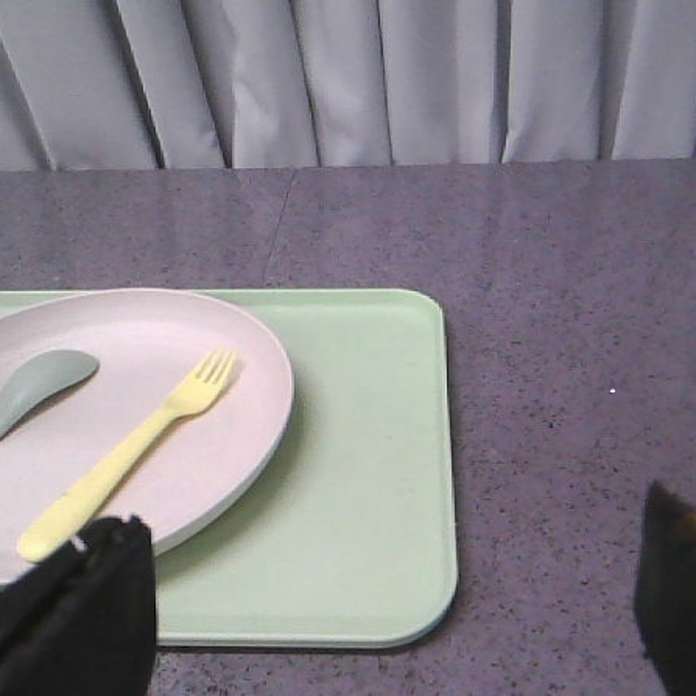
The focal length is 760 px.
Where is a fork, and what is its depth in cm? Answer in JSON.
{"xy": [209, 380], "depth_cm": 45.0}
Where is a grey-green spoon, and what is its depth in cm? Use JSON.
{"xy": [49, 372], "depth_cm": 44.6}
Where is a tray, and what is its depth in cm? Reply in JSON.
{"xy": [333, 556], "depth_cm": 35.6}
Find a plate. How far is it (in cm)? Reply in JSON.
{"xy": [150, 335], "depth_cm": 48.3}
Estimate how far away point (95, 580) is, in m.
0.096
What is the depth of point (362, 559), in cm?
35.4
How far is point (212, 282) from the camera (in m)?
0.561
